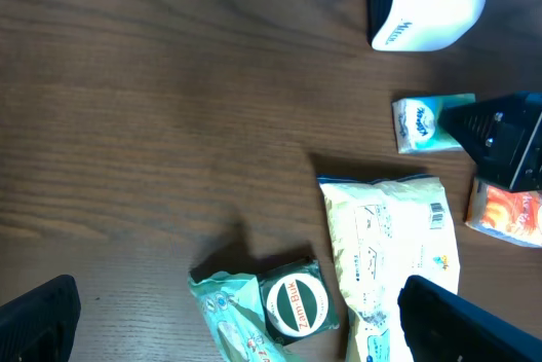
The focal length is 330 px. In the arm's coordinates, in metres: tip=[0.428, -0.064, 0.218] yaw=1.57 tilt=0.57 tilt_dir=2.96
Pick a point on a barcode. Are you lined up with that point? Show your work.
Barcode: pixel (435, 207)
Going straight down, the gripper lands at: (207, 238)
Offset right in the picture ≈ 0.200 m
Offset up in the picture ≈ 0.030 m
Picture right, in the arm's axes = (cos(yaw), sin(yaw)) = (cos(1.57), sin(1.57)) = (0.001, 1.000)
Picture up, in the arm's axes = (-sin(yaw), cos(yaw)) = (-1.000, 0.001)
Move = offset right × picture right + offset up × picture up = 0.200 × (0.001, 1.000) + 0.030 × (-1.000, 0.001) = (-0.030, 0.200) m
Goal = tip + move = (0.428, -0.064) + (-0.030, 0.200) = (0.398, 0.136) m
Distance to move = √((-0.030)² + 0.200²) = 0.202 m
Lined up (within 0.02 m)? 0.202 ≥ 0.02, so no
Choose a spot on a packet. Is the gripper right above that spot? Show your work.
Packet: pixel (390, 221)
Going straight down, the gripper lands at: (207, 238)
Offset right in the picture ≈ 0.149 m
Offset up in the picture ≈ 0.017 m
Picture right, in the arm's axes = (cos(yaw), sin(yaw)) = (cos(1.57), sin(1.57)) = (0.001, 1.000)
Picture up, in the arm's axes = (-sin(yaw), cos(yaw)) = (-1.000, 0.001)
Move = offset right × picture right + offset up × picture up = 0.149 × (0.001, 1.000) + 0.017 × (-1.000, 0.001) = (-0.017, 0.149) m
Goal = tip + move = (0.428, -0.064) + (-0.017, 0.149) = (0.411, 0.085) m
Distance to move = √((-0.017)² + 0.149²) = 0.150 m
Lined up (within 0.02 m)? 0.150 ≥ 0.02, so no
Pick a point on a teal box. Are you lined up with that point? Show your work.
Teal box: pixel (422, 137)
Going straight down, the gripper lands at: (207, 238)
Offset right in the picture ≈ 0.202 m
Offset up in the picture ≈ 0.097 m
Picture right, in the arm's axes = (cos(yaw), sin(yaw)) = (cos(1.57), sin(1.57)) = (0.001, 1.000)
Picture up, in the arm's axes = (-sin(yaw), cos(yaw)) = (-1.000, 0.001)
Move = offset right × picture right + offset up × picture up = 0.202 × (0.001, 1.000) + 0.097 × (-1.000, 0.001) = (-0.097, 0.202) m
Goal = tip + move = (0.428, -0.064) + (-0.097, 0.202) = (0.331, 0.138) m
Distance to move = √((-0.097)² + 0.202²) = 0.224 m
Lined up (within 0.02 m)? 0.224 ≥ 0.02, so no
